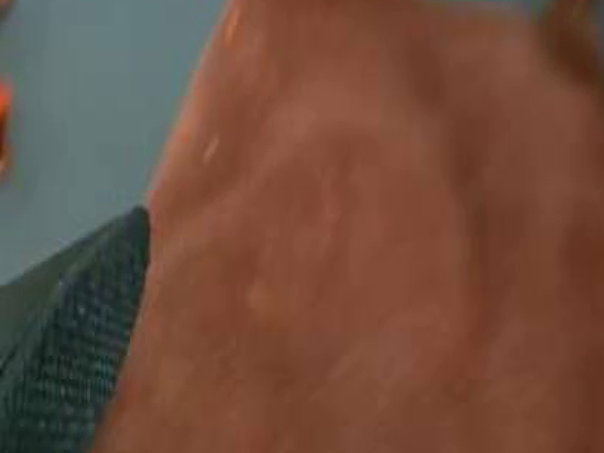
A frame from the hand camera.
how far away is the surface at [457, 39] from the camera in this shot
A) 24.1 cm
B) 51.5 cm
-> A) 24.1 cm
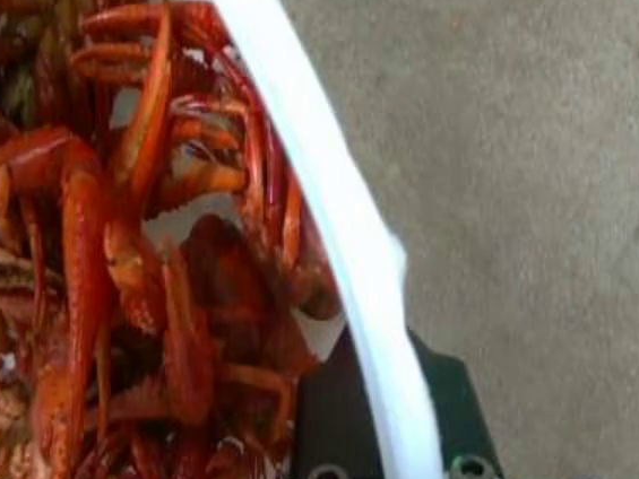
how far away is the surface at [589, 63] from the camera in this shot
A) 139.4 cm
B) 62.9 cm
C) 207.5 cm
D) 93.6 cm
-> B) 62.9 cm
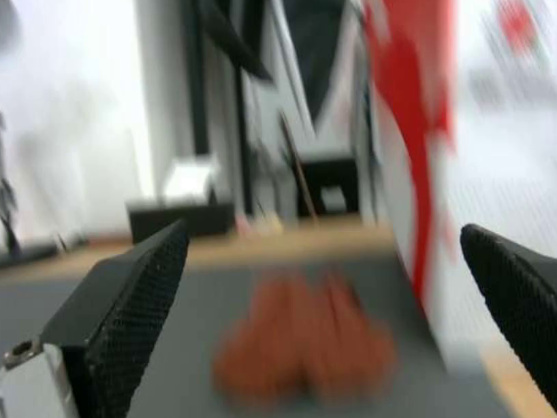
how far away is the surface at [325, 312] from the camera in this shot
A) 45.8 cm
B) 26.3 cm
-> B) 26.3 cm
